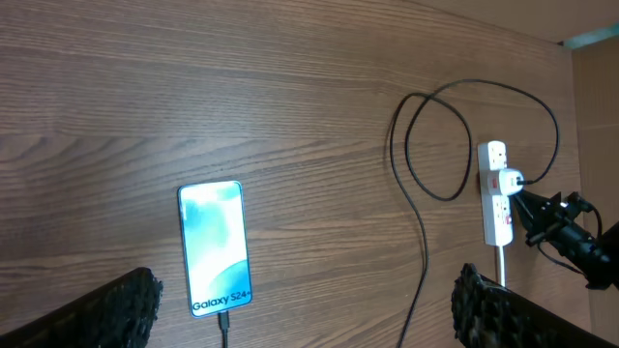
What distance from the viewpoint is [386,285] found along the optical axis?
0.512 metres

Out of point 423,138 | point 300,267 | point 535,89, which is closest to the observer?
point 300,267

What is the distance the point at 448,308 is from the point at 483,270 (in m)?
0.119

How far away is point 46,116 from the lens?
0.322 m

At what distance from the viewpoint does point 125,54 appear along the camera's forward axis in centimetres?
35.7

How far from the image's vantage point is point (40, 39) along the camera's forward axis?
1.057 feet

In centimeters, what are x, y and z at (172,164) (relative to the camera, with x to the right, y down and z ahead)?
(-16.4, -1.2, 37.4)

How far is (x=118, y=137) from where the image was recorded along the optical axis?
35.0 cm

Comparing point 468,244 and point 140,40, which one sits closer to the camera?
point 140,40

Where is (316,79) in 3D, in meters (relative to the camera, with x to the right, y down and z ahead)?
(0.009, -0.142, 0.470)

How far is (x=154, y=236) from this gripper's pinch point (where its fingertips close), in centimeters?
32.4

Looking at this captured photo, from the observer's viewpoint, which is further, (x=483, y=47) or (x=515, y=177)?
(x=483, y=47)

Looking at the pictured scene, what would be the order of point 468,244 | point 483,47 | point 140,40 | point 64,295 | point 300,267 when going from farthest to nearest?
point 483,47 → point 468,244 → point 300,267 → point 140,40 → point 64,295

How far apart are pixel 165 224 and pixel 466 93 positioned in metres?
0.590

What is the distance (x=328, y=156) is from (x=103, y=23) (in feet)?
1.050

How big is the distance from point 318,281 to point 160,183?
254 mm

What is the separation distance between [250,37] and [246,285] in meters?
0.329

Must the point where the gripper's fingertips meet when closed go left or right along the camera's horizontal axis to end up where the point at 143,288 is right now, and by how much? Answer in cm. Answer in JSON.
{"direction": "left", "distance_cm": 4.7}

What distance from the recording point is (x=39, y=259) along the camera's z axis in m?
0.314

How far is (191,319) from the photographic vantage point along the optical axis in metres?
0.376

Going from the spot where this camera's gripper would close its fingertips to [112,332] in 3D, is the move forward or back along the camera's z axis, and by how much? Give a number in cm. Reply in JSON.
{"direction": "back", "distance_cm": 1.7}

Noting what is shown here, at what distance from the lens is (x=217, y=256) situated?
1.262 ft

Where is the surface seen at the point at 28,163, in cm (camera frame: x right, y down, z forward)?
(-28.4, -1.1, 31.4)

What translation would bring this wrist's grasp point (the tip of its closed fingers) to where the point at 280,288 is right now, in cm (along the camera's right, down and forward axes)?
(-4.1, 12.2, 33.4)

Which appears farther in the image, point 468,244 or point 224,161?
point 468,244

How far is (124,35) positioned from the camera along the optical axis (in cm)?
35.7

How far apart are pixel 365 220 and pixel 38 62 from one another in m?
0.449
